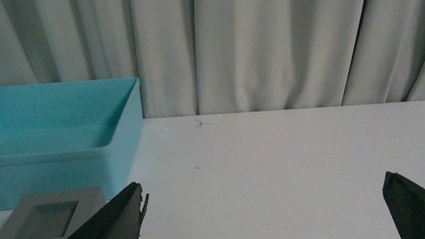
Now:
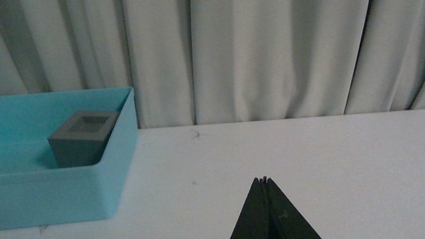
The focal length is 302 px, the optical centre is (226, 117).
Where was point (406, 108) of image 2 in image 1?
[402, 99]
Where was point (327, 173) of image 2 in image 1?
[323, 160]
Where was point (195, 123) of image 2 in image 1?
[197, 113]
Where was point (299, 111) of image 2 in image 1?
[298, 102]
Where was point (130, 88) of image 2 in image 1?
[136, 79]
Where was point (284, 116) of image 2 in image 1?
[284, 107]
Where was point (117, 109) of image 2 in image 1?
[123, 99]
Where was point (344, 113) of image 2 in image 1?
[342, 104]
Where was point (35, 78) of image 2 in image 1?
[45, 69]
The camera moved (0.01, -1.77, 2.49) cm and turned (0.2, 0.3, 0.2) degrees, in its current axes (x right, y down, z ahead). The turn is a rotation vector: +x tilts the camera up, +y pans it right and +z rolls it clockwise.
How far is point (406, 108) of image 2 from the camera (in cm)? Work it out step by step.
Same point in image 1: (402, 99)
Lens distortion: small
With the camera's turn undone = (402, 99) rotated by (-0.2, -0.3, -0.2) degrees = (400, 100)
Shift in y = 100 - 108 = -8 px, too small to triangulate
Estimated depth: about 68.3 cm
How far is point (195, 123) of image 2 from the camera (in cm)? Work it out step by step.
Same point in image 1: (197, 113)
Lens distortion: small
With the camera's turn undone = (197, 113) rotated by (-0.2, -0.3, -0.2) degrees = (195, 114)
Shift in y = 114 - 123 = -9 px, too small to triangulate
Estimated depth: about 64.1 cm
